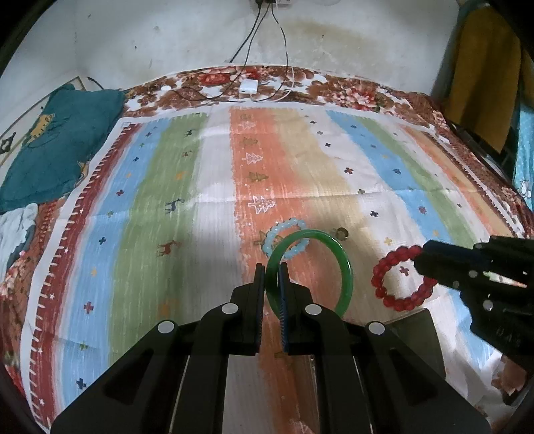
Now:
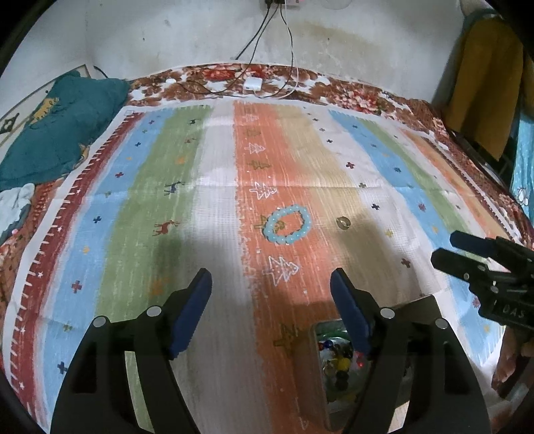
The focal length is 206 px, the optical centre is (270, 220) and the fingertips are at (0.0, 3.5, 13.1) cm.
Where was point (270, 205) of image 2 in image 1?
[269, 219]
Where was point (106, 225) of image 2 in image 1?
[111, 247]
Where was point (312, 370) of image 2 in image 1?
[308, 380]
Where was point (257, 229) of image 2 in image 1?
[257, 245]
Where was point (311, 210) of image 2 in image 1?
[309, 222]
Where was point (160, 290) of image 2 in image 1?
[168, 312]
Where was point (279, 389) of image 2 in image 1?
[281, 398]
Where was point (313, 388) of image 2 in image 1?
[309, 396]
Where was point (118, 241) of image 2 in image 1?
[124, 264]
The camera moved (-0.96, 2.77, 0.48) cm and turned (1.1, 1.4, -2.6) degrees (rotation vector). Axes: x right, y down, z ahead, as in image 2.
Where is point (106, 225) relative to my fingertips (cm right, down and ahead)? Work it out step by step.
Same point in image 1: (111, 247)
Lens distortion: too large to triangulate
Depth by eye ≈ 23.4 cm
Right of the camera ≈ -24.3 cm
Down from the camera ≈ 0.8 cm
From the fingertips = (right, down, depth) - fingertips = (-24.3, 0.8, 23.4) - (0.0, 3.5, 13.1) = (-24.3, -2.7, 10.3) cm
Would closing now pinch that exact spot? no
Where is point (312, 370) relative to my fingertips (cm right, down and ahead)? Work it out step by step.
Same point in image 1: (308, 380)
Lens distortion: too large to triangulate
Depth by eye ≈ 11.9 cm
Right of the camera ≈ 3.1 cm
Down from the camera ≈ 11.0 cm
From the fingertips = (right, down, depth) - fingertips = (3.1, 11.0, 11.9) - (0.0, 3.5, 13.1) = (3.1, 7.5, -1.2) cm
Would closing now pinch that exact spot? no
